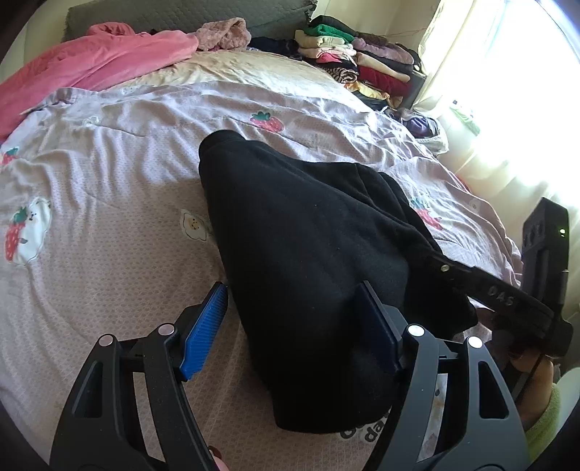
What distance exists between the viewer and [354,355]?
0.094 metres

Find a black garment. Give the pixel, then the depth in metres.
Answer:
[308,246], 0.131 metres

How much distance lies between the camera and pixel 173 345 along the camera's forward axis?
2.60 inches

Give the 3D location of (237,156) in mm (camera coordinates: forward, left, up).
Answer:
(179, 44, 63)

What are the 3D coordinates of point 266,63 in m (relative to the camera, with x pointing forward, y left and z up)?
(0.850, 0.111, 0.803)

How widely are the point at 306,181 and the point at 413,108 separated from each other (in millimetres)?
1758

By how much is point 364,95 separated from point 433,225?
4.830 ft

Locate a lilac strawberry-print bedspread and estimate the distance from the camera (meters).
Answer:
[109,225], 0.155 meters

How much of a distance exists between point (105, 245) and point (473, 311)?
30.7 cm

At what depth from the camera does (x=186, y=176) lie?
0.712ft

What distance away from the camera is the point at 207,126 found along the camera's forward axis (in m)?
0.284

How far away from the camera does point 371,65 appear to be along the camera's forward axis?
3.968 feet

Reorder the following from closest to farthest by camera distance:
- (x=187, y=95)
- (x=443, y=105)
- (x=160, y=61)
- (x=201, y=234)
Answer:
(x=201, y=234), (x=187, y=95), (x=160, y=61), (x=443, y=105)

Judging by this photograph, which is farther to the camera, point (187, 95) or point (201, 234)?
point (187, 95)

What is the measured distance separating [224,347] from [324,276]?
0.081 meters

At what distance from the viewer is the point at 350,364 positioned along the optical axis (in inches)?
3.59

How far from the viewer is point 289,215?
143 mm

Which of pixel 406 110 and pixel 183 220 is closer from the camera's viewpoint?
pixel 183 220

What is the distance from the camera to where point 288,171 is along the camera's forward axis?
17.7 centimetres
